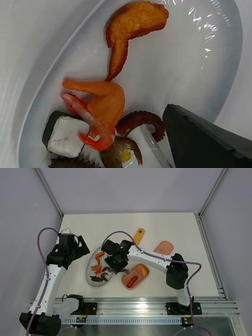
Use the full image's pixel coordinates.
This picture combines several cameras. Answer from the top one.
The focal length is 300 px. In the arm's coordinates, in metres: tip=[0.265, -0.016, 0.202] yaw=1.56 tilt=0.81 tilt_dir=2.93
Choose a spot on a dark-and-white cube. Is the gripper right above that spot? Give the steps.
Dark-and-white cube: pixel (65, 135)
Going straight down, the gripper lands at: (45, 79)
Gap right in the image ≈ 0.020 m
Gap up in the image ≈ -0.057 m
Image right, in the arm's axes = (cos(yaw), sin(yaw)) = (cos(1.56), sin(1.56)) = (0.011, 1.000)
Image up, in the arm's axes = (-sin(yaw), cos(yaw)) = (-1.000, 0.011)
Move = gap right · image right + gap up · image up = 0.020 · (0.011, 1.000) + (-0.057) · (-1.000, 0.011) = (0.057, 0.019) m
Target = tip + move = (0.265, -0.016) + (0.057, 0.019) = (0.322, 0.003) m
Length of the move = √(0.057² + 0.019²) = 0.060 m
Lined up (within 0.02 m)? 0.060 ≥ 0.02, so no
